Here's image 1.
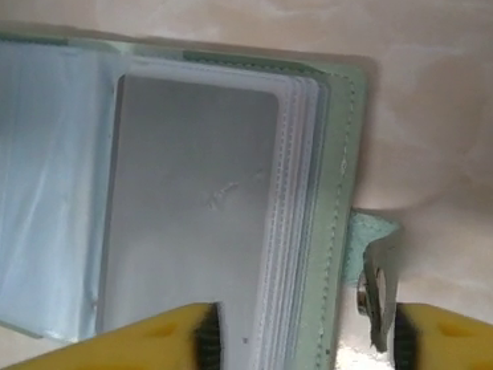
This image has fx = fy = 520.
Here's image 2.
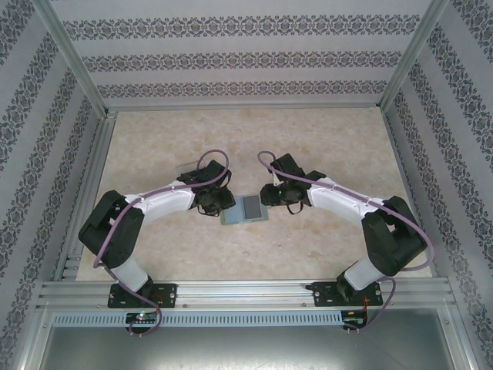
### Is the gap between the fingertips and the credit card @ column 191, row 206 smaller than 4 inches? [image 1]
Yes

